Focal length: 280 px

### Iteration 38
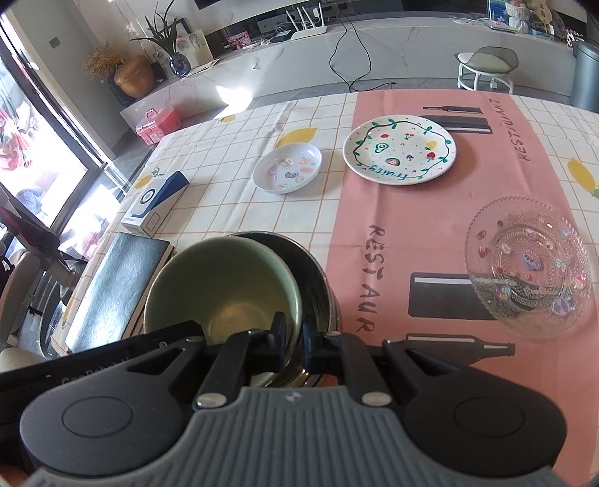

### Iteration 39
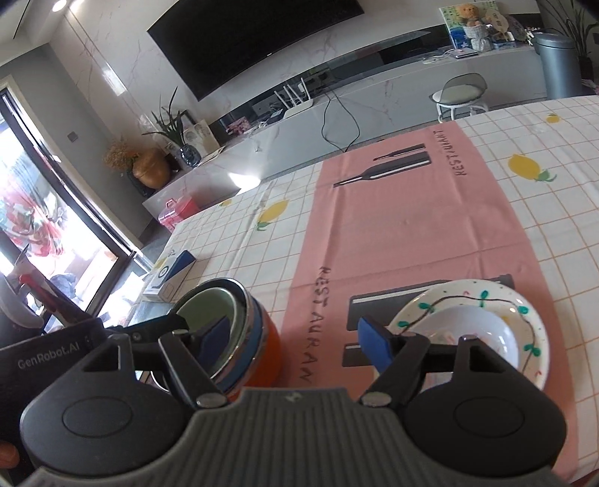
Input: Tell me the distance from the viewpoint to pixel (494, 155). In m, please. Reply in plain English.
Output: About 0.31 m from the camera.
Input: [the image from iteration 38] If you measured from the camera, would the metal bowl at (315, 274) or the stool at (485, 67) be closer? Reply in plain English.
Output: The metal bowl is nearer.
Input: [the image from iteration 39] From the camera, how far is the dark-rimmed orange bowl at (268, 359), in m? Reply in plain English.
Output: Around 0.23 m.
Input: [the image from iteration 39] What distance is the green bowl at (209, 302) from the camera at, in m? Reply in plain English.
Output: It's roughly 0.26 m from the lens.
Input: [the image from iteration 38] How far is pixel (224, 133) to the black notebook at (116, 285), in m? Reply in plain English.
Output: About 0.33 m.
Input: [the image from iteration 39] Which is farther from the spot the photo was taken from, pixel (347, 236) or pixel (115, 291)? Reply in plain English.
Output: Pixel (115, 291) lies farther out.
